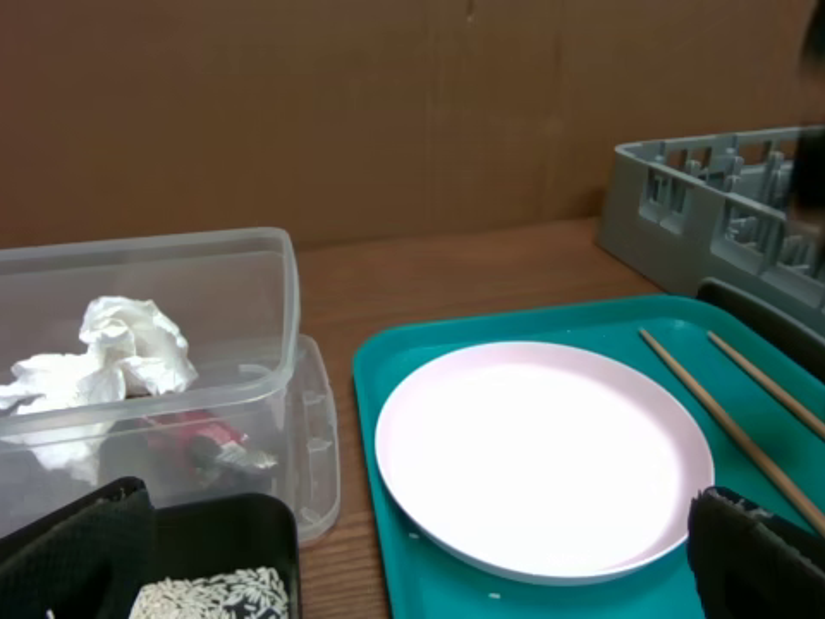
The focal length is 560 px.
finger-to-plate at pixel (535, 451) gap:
0.25 m
